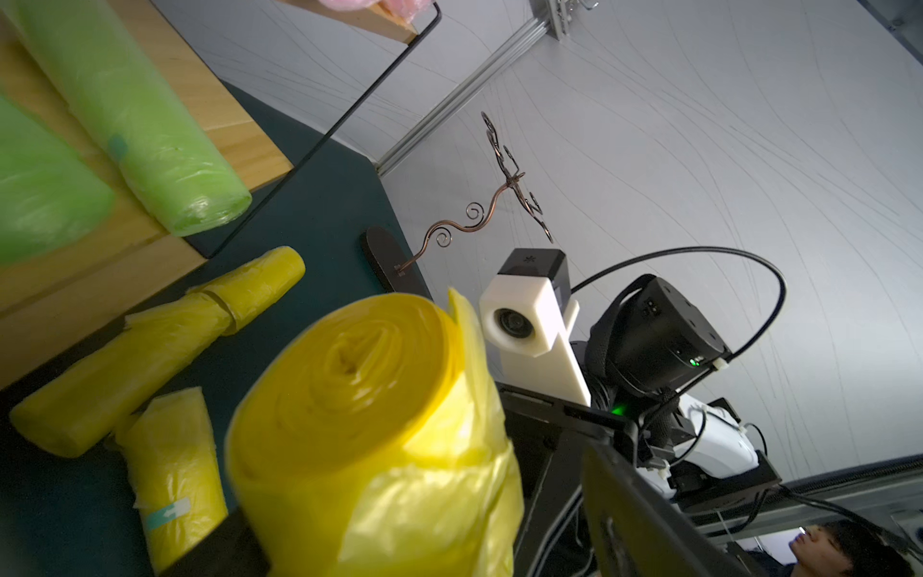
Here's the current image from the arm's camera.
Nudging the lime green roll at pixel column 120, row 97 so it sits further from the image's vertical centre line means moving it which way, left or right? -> Left
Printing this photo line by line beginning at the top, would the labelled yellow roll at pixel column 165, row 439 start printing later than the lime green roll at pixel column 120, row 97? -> Yes
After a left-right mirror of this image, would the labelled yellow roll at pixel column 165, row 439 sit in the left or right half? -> Right
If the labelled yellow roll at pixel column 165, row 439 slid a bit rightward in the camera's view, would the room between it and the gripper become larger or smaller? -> Smaller
